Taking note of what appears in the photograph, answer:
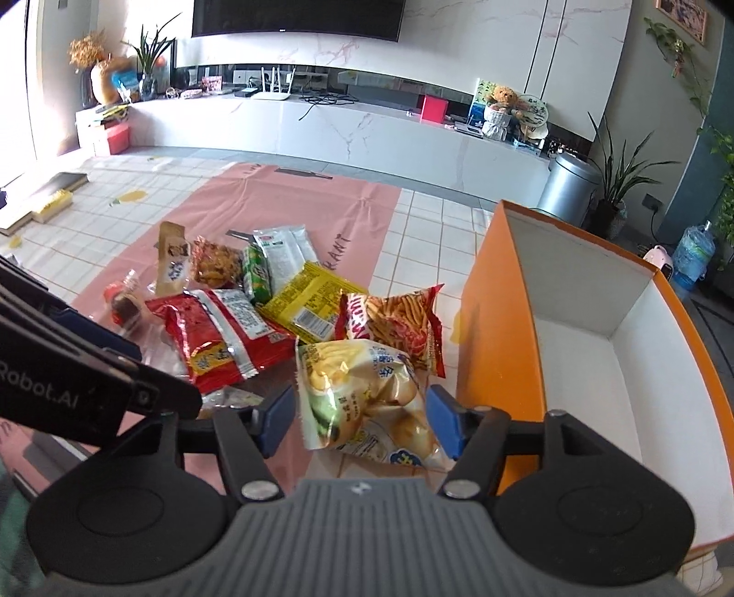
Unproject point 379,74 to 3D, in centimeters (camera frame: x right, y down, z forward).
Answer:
(9.0, -128.7, 156.2)

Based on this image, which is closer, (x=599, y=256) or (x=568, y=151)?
(x=599, y=256)

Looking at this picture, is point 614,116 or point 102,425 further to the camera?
point 614,116

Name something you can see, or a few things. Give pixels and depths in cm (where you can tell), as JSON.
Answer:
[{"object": "orange box", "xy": [505, 321], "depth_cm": 20.3}, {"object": "book", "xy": [60, 183]}]

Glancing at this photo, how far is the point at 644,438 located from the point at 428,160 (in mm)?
1608

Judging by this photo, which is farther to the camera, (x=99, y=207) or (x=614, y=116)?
(x=614, y=116)

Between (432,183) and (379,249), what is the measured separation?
1.421m

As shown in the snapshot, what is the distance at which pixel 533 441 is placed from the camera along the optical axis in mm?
77

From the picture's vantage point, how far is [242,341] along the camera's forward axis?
0.225 m

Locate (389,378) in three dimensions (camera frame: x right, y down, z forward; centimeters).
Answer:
(1.5, 4.0, 20.0)

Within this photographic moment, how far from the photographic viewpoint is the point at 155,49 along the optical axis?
137.8 centimetres

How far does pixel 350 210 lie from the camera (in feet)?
1.512

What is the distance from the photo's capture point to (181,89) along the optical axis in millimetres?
1667

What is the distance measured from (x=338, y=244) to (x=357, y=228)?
4.7 cm

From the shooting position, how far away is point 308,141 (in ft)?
5.276

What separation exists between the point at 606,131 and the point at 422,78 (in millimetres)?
1110

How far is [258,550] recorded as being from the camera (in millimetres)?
40

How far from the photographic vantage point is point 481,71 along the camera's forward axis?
1.408 meters
